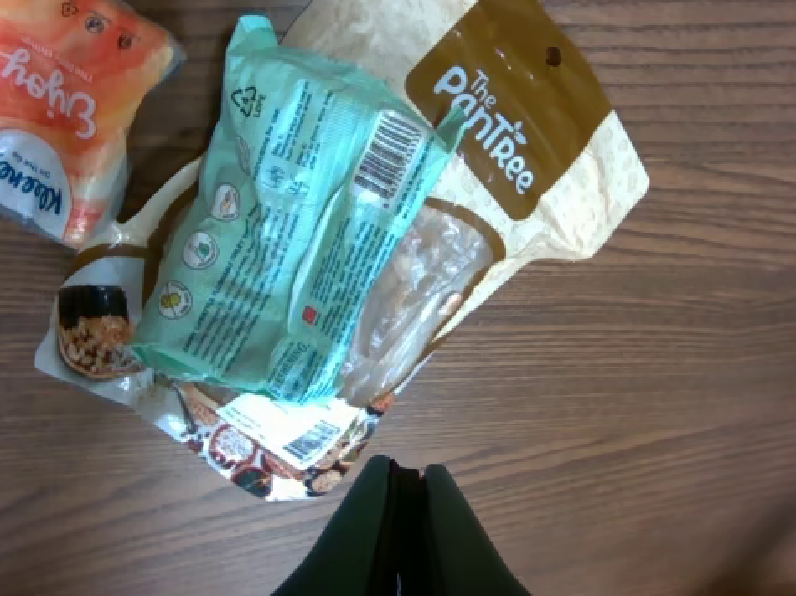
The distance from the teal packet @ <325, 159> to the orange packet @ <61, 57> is 0.079 m.
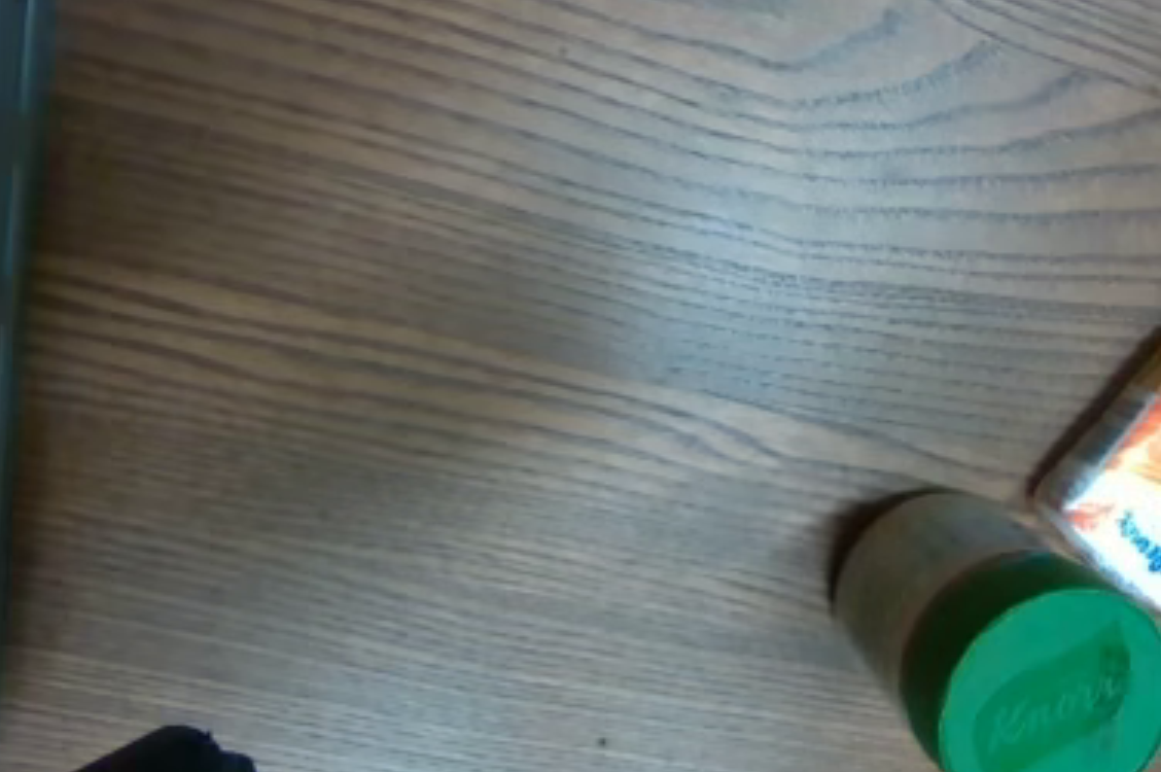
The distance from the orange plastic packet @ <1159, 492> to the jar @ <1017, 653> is 0.096 m.
